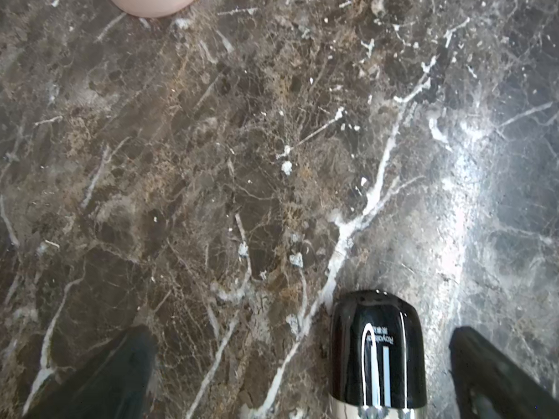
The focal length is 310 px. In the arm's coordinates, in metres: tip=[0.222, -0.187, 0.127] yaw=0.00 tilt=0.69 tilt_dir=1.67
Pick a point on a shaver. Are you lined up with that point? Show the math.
Shaver: pixel (378, 362)
Where the gripper would land if lowered straight down: (313, 284)
Error right in the image ≈ 0.038 m
Error up in the image ≈ -0.034 m
Image right, in the arm's axes = (cos(yaw), sin(yaw)) = (cos(0.00), sin(0.00)) = (1.000, 0.000)
Image up, in the arm's axes = (-sin(yaw), cos(yaw)) = (0.000, 1.000)
Move = error right · image right + error up · image up = 0.038 · (1.000, 0.000) + (-0.034) · (0.000, 1.000) = (0.038, -0.034) m
Goal = tip + move = (0.222, -0.187) + (0.038, -0.034) = (0.260, -0.221) m
Length of the move = √(0.038² + (-0.034)²) = 0.051 m
Lined up (within 0.02 m)? 0.051 ≥ 0.02, so no
